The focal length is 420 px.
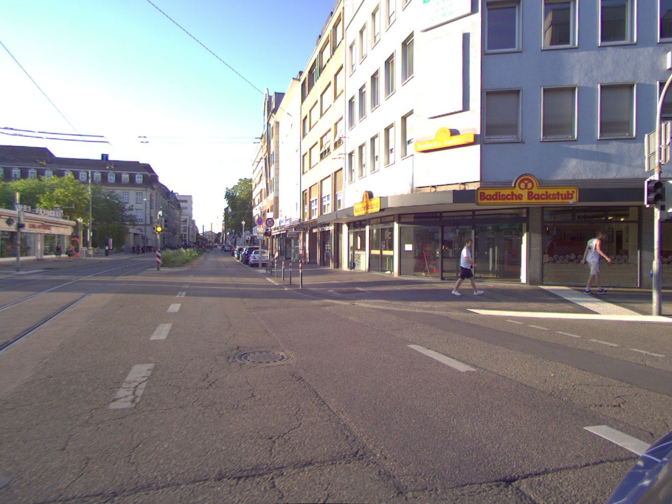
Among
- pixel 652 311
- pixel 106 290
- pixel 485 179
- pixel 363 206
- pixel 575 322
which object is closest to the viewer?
pixel 575 322

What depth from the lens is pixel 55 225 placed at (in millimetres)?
40742

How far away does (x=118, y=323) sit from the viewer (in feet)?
25.8

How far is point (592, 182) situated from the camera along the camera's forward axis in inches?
566

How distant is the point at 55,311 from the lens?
9.35m

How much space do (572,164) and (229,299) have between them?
12137 millimetres

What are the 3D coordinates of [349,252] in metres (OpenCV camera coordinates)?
(0.80, 0.00, 24.74)

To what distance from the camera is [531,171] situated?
14649mm

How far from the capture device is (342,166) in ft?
87.5

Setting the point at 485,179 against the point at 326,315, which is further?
the point at 485,179

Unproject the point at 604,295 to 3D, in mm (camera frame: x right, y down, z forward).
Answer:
(7715, 1200, 12293)

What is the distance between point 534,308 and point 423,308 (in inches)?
107

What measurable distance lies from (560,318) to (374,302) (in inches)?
173

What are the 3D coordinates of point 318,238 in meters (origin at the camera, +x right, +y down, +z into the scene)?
(-1.30, -1.01, 31.99)

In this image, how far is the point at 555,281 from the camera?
14.6m

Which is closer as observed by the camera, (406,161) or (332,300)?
(332,300)

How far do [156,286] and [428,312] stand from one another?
33.5ft

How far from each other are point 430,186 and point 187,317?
10708 mm

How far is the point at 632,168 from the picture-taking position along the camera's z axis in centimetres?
1423

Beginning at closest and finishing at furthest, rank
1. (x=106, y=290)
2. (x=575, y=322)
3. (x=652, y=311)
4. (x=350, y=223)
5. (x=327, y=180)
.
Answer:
(x=575, y=322) → (x=652, y=311) → (x=106, y=290) → (x=350, y=223) → (x=327, y=180)

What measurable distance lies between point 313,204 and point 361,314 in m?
26.0

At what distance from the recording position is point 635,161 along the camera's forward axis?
14.2m
